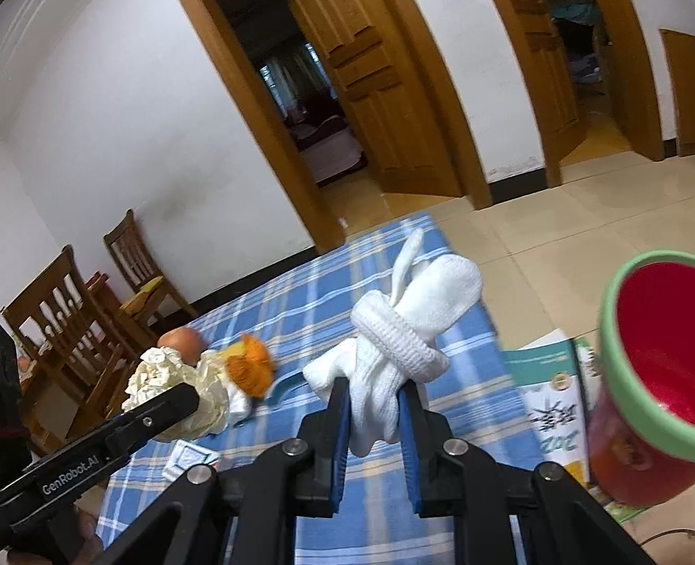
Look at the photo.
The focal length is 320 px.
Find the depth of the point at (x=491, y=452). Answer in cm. The point at (x=491, y=452) sits about 16.6 centimeters away.
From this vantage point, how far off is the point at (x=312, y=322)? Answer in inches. Maybe 15.0 inches.
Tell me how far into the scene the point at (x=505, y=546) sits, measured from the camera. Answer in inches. It's about 1.5 inches away.
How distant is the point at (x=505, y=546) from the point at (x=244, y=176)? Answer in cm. About 173.0 centimeters, straight-line.
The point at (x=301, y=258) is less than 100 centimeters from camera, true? No.
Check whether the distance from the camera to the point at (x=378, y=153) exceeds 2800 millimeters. No.
